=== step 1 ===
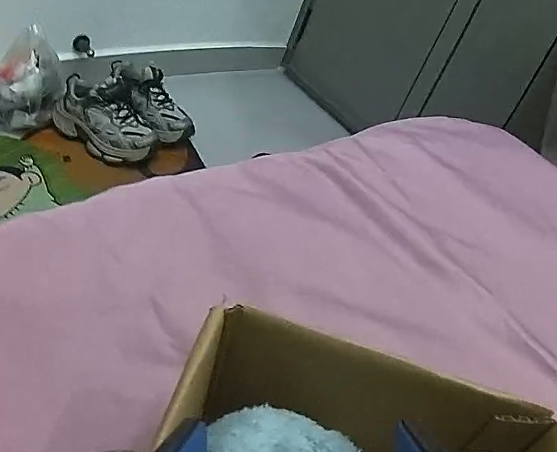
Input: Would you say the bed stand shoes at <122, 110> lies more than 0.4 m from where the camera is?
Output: Yes.
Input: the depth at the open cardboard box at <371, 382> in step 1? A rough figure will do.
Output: 0.22 m.
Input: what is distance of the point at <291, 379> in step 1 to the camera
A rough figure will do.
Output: 0.23 m.
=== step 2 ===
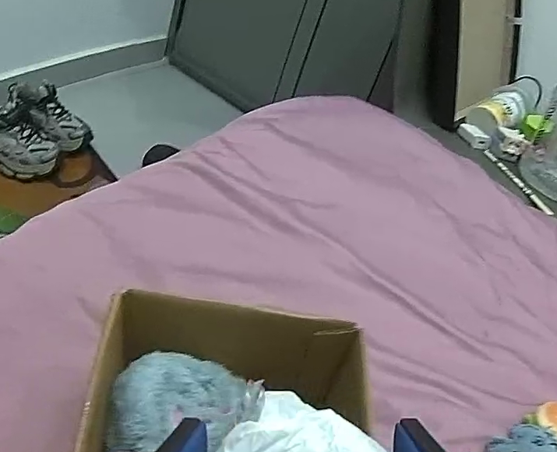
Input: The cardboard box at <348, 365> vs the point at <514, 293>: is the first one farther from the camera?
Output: No.
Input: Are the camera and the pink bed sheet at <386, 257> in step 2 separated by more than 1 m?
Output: No.
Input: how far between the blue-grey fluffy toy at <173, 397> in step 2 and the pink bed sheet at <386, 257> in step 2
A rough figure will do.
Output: 0.29 m.
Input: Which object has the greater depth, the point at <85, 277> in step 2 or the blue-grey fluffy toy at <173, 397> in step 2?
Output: The point at <85, 277> in step 2.
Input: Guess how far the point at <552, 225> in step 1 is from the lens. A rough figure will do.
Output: 0.51 m.
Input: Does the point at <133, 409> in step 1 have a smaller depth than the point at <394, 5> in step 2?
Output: Yes.
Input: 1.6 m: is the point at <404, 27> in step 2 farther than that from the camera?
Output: No.
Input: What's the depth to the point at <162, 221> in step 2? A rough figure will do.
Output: 0.51 m.
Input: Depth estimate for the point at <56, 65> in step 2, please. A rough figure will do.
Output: 1.42 m.
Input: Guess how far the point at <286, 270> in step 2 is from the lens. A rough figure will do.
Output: 0.49 m.
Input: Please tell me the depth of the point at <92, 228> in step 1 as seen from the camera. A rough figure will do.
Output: 0.35 m.
